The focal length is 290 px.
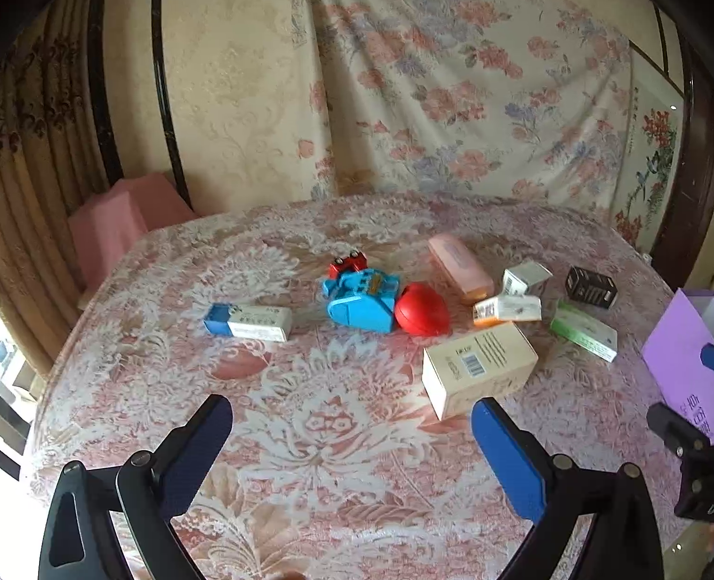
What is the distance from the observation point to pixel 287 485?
0.194 m

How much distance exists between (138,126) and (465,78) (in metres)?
1.075

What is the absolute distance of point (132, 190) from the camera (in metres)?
0.644

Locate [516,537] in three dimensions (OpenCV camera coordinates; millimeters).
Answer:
(126, 187, 136)

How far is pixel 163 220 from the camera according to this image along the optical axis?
754mm

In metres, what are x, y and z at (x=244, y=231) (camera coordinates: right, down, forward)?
(-0.224, -0.121, 0.548)

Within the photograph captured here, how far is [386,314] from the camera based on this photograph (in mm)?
311

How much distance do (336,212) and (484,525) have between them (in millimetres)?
570

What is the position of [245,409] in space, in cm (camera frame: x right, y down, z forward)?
(-11.1, 11.6, 25.5)

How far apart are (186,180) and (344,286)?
0.866 m

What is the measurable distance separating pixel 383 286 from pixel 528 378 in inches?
7.41

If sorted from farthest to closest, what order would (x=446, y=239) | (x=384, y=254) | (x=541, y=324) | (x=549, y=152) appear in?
(x=549, y=152) > (x=384, y=254) > (x=446, y=239) > (x=541, y=324)

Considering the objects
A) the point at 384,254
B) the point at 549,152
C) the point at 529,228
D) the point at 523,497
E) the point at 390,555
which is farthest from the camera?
the point at 549,152

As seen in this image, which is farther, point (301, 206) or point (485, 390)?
point (301, 206)

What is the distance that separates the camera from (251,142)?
809mm

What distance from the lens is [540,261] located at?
16.78 inches

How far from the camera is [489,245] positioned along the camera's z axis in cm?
46.5

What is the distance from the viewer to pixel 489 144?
0.751m

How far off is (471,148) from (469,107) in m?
0.134

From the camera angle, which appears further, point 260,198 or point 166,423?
point 260,198

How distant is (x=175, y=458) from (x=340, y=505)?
17.5cm

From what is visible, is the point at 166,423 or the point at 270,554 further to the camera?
the point at 166,423

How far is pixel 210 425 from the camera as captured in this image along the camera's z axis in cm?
8.3
